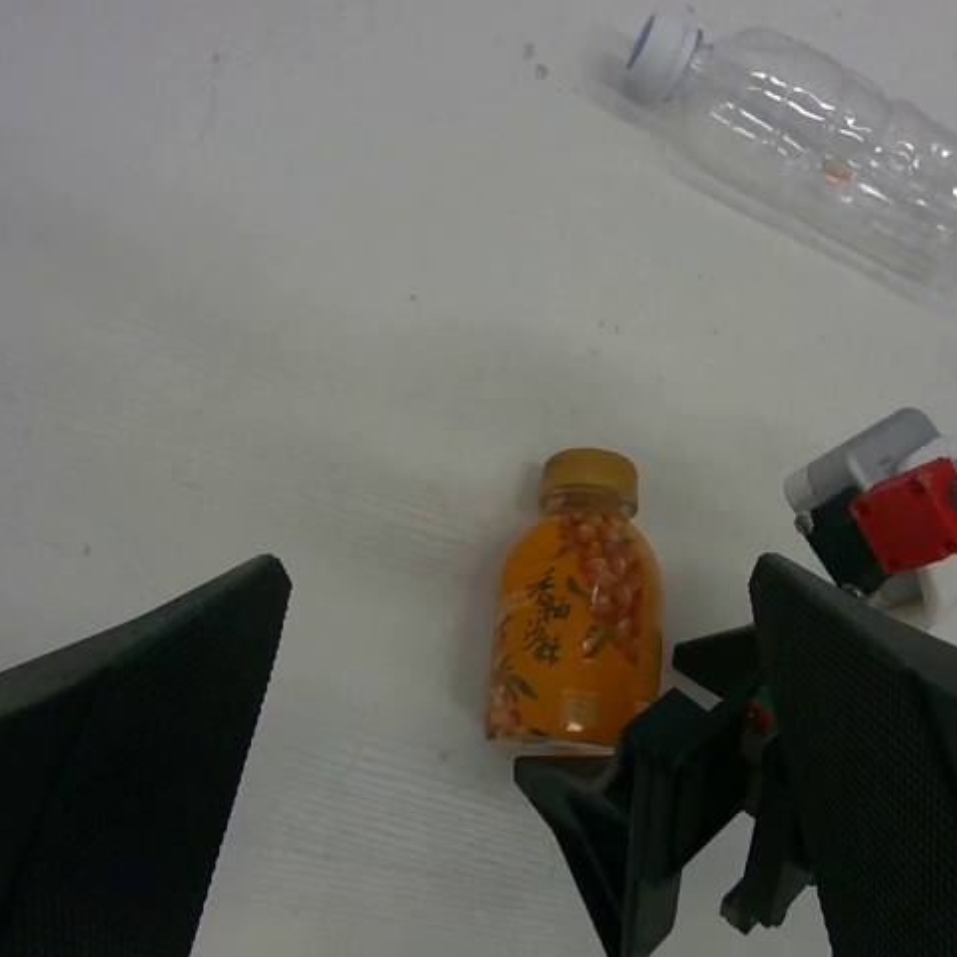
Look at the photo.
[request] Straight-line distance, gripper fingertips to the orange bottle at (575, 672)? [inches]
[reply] 5.4 inches, roughly.
